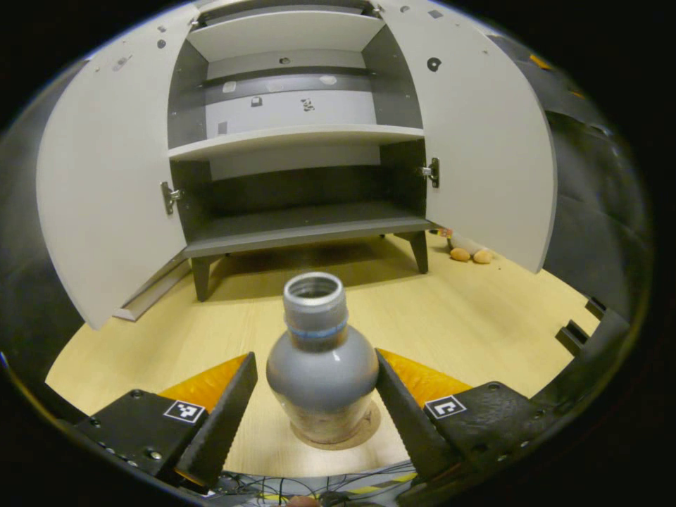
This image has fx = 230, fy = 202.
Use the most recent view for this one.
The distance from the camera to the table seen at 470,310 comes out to 31.5 cm.
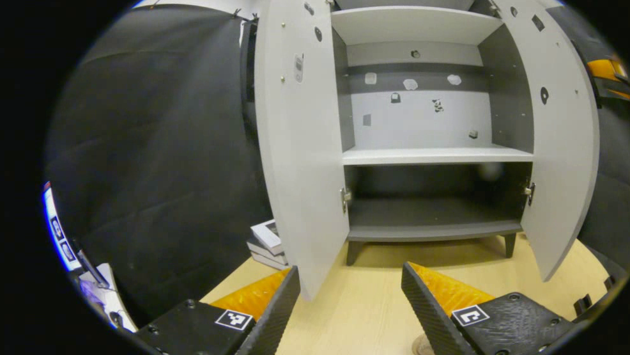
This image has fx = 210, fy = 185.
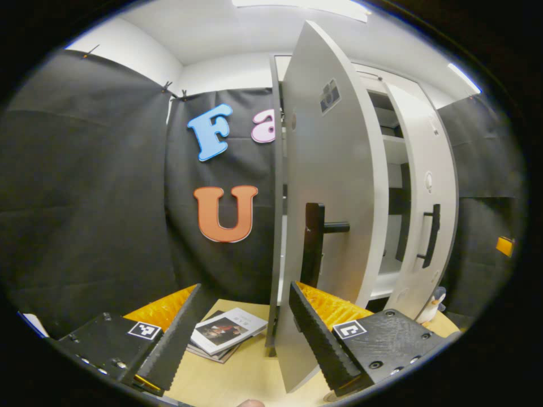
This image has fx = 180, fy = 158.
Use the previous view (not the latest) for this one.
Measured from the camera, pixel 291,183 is 22.1 cm away.
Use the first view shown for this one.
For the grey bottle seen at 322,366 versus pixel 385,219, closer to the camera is the grey bottle seen at 322,366.
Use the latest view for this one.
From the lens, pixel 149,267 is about 66.5 cm away.
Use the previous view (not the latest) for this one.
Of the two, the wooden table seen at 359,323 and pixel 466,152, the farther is pixel 466,152.
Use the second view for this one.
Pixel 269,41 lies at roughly 16.8 cm from the camera.
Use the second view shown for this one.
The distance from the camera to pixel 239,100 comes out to 94.6 cm.
